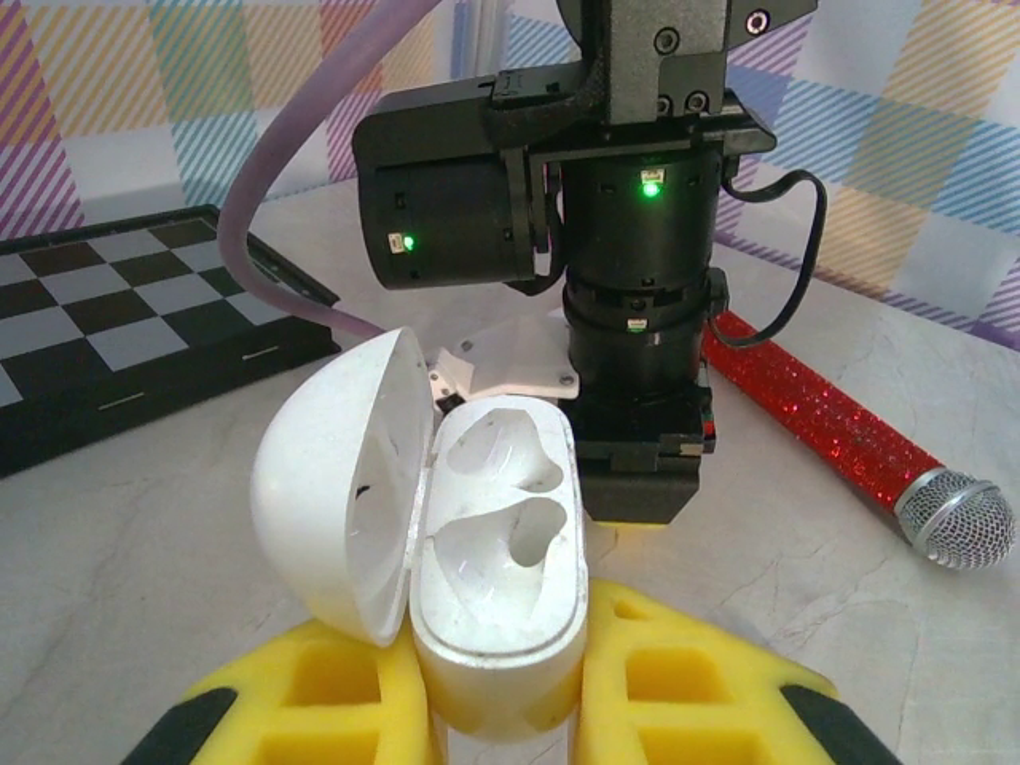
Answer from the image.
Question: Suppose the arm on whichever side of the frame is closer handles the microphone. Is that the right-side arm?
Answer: Yes.

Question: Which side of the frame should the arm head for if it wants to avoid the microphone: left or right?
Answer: Left.

